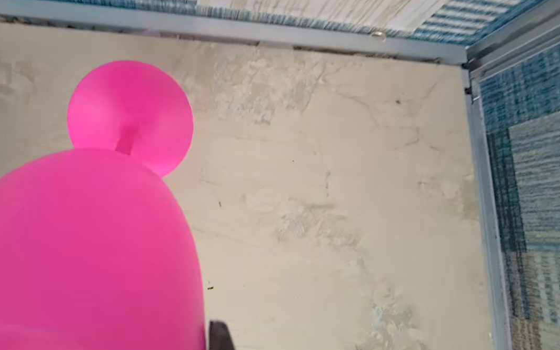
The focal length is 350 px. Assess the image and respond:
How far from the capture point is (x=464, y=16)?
432mm

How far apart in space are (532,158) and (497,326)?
7.05 inches

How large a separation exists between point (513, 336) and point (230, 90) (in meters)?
0.406

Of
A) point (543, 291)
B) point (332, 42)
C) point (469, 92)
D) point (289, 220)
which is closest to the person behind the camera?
point (289, 220)

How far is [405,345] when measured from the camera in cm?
38.5

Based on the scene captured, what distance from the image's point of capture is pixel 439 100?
44.1 centimetres

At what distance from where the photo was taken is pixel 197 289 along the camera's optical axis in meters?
0.092

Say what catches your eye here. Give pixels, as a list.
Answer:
- pink glass [32, 299]

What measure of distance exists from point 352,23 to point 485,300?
0.304 m

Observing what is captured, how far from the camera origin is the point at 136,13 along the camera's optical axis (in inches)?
14.03

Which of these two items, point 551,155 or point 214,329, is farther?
point 551,155

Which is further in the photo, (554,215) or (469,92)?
(469,92)

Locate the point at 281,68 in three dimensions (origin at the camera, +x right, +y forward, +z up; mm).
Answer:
(-1, 387, 108)

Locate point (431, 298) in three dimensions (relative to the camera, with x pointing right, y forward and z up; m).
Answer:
(0.141, 0.400, -0.111)

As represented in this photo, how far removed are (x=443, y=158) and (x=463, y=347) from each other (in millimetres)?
175

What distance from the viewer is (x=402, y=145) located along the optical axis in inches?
16.43

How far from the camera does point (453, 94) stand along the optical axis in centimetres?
44.8

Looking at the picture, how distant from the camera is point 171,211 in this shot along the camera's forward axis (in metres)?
0.101
